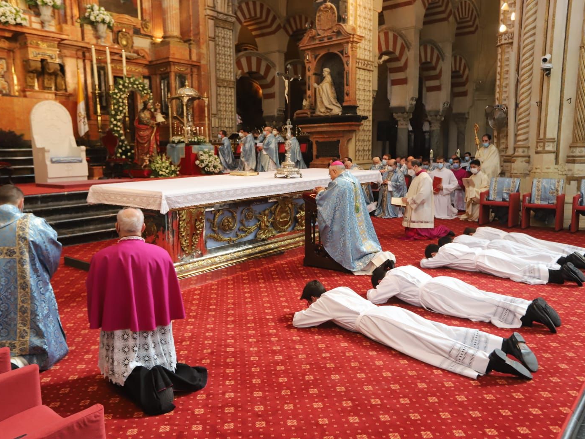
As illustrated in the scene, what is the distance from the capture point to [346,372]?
3268 millimetres

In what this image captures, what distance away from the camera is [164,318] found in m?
2.91

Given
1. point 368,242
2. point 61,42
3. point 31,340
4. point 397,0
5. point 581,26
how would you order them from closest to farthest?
point 31,340, point 368,242, point 581,26, point 61,42, point 397,0

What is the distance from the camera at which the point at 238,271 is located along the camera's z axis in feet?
19.6

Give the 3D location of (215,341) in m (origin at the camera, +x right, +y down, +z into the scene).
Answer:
(-0.63, 1.00, 3.80)

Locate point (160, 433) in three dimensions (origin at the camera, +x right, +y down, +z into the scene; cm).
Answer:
(-74, 119, 257)

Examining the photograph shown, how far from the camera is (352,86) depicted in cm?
1277

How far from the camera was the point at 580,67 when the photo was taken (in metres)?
8.69

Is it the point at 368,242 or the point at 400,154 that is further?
the point at 400,154

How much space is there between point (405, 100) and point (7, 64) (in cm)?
1149

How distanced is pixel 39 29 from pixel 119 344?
10.5 meters

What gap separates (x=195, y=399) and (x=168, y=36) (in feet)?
41.9

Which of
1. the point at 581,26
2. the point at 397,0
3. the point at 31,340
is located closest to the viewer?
the point at 31,340

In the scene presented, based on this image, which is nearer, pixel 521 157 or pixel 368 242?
pixel 368 242

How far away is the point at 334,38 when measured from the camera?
12.9 metres

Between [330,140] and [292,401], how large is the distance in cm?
1106

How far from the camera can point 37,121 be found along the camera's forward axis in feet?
31.9

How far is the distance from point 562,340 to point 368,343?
1.55 meters

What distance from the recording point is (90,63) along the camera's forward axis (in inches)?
476

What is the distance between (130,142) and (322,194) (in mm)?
8537

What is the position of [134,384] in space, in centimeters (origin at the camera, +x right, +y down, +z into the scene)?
(-97, 101, 283)

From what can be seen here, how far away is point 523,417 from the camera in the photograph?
2.72 metres
